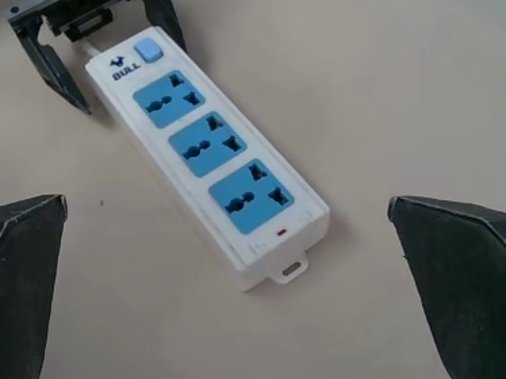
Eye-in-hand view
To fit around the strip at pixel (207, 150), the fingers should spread 0.060 meters.
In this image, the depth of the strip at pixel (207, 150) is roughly 0.288 meters.
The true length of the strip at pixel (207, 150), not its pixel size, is 0.179 meters.
